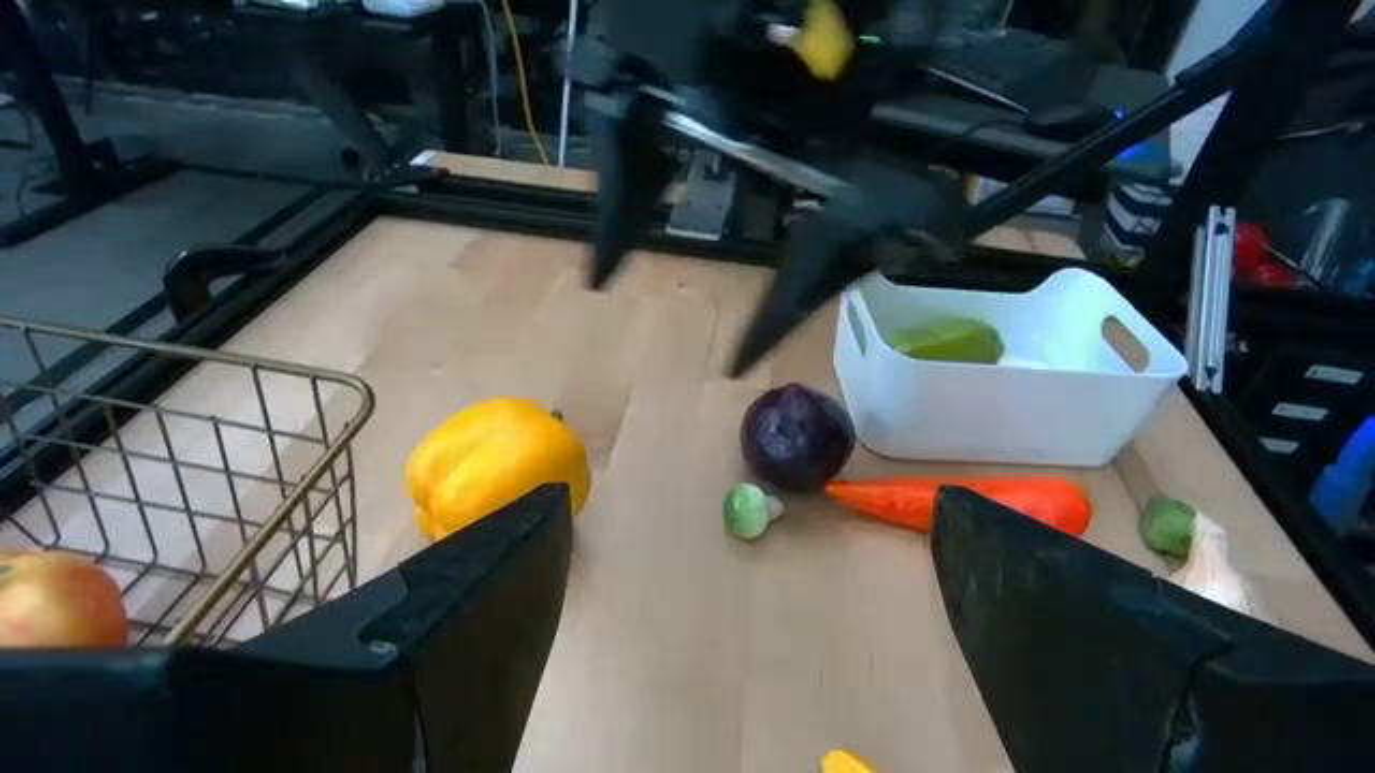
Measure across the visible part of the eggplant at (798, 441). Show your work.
Physical span ≈ 6.3 cm
Opposite edges: (746, 415), (845, 464)
Span in the image = √((845 - 746)² + (464 - 415)²) = 110 px
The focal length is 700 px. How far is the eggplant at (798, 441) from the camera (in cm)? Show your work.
Distance from the camera = focal length · physical span / span in the image = 700 · 6.3 / 110 = 40.1 cm
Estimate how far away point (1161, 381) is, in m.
0.41
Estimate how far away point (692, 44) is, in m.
0.23
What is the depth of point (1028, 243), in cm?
75.8
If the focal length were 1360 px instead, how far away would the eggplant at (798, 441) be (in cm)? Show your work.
Distance from the camera = focal length · physical span / span in the image = 1360 · 6.3 / 110 = 77.9 cm
